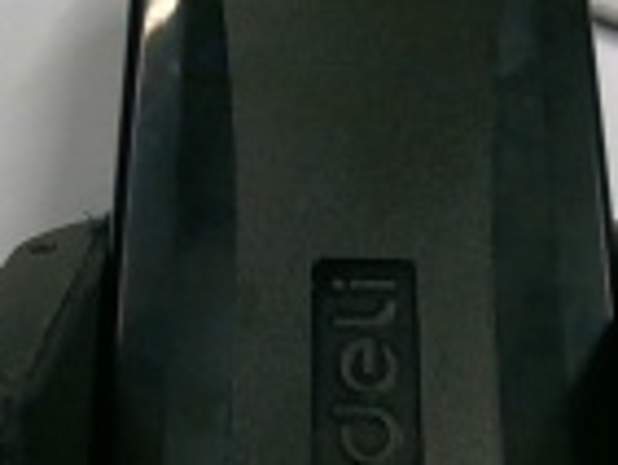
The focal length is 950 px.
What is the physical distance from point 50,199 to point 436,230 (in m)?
0.07

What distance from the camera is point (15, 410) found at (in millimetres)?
65

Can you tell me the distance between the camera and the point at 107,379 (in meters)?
0.08

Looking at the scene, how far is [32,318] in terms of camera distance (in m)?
0.08

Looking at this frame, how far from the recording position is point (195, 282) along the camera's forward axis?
0.269 feet

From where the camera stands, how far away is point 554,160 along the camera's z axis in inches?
3.43

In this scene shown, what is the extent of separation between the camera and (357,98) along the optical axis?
0.287ft

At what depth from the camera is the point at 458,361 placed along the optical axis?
3.18 inches

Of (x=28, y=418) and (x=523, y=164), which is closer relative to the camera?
(x=28, y=418)

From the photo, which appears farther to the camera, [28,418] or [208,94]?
[208,94]

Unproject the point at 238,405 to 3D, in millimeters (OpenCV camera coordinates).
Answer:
(-6, 14, 79)

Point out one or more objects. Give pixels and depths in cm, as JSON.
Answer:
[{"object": "black rectangular plastic eraser block", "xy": [370, 300], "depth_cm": 8.2}]

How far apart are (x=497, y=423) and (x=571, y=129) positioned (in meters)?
0.03

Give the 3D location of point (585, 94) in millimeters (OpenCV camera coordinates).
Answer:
(26, -13, 90)

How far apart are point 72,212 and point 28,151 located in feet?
0.04

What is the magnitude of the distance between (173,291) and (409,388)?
0.02m

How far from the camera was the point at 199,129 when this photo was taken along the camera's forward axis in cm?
8.6
